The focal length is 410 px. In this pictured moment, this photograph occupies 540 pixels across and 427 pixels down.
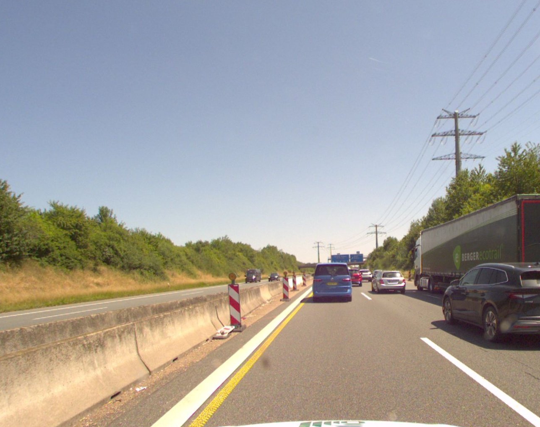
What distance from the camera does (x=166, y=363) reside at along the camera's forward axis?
21.8ft

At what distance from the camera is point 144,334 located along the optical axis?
6.42 metres

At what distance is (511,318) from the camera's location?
6750mm

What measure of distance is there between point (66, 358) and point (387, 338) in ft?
20.1

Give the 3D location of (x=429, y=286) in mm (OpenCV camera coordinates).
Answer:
(9931, 4414, 23718)

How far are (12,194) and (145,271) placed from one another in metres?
19.3

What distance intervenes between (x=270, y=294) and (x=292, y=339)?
1457 cm

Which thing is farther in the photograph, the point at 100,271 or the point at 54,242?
the point at 100,271

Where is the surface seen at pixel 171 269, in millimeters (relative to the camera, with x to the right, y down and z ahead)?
(-15941, 9654, 71022)

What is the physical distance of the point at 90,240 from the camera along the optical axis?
5084 centimetres

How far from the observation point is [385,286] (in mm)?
23505

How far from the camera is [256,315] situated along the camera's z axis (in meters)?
14.0

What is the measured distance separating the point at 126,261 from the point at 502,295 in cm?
5306

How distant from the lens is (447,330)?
359 inches

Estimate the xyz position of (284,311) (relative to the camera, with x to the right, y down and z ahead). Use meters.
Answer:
(0.60, 3.60, 14.78)

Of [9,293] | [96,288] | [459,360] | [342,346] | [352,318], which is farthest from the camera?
[96,288]

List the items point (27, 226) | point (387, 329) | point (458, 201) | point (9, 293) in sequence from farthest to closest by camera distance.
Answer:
point (458, 201) > point (27, 226) > point (9, 293) > point (387, 329)

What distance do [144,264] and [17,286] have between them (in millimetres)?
21821

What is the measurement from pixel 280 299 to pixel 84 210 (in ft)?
124

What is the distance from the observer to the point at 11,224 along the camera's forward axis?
40.7 metres

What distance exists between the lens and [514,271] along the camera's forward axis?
7.20m

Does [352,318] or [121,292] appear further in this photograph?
[121,292]

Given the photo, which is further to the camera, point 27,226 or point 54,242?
point 54,242
